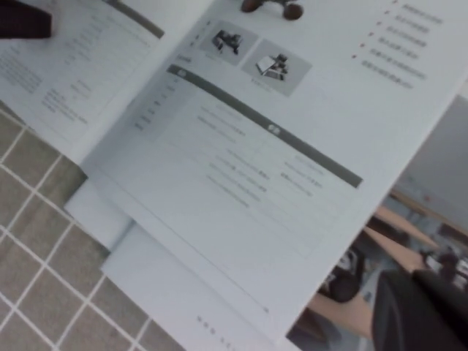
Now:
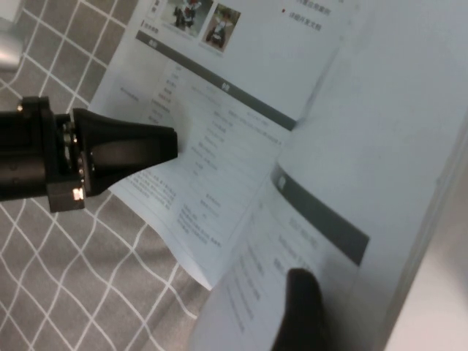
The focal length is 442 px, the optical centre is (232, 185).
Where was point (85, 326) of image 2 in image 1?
out of view
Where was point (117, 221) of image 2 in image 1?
out of view
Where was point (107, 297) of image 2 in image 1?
out of view
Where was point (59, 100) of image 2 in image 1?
out of view
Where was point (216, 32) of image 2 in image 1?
out of view
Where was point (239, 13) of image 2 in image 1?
out of view
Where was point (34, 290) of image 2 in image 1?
out of view
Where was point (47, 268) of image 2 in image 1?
out of view
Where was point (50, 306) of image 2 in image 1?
out of view
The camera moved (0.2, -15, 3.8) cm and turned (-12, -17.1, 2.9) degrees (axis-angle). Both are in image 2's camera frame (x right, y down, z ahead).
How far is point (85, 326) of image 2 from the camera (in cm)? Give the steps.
Same point in image 1: out of view, so can't triangulate
Estimated depth ~ 39.6 cm
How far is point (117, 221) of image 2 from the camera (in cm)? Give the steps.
Same point in image 1: out of view, so can't triangulate
Estimated depth ~ 38.3 cm
